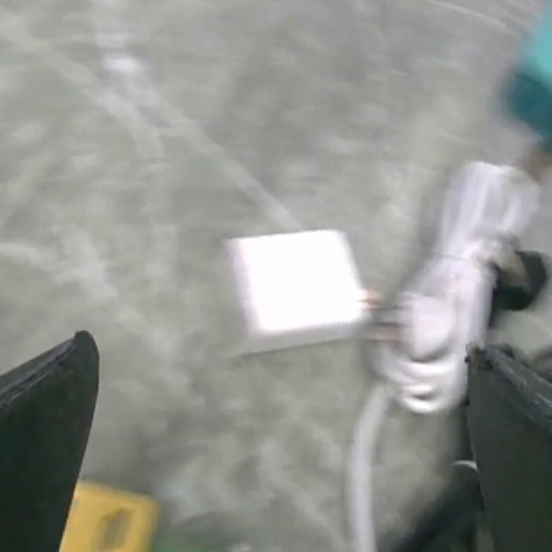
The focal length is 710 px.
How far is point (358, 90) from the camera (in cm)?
46.7
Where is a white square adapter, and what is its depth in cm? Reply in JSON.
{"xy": [297, 286], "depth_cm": 34.3}
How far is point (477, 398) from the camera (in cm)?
14.1
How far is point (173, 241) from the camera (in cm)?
37.2
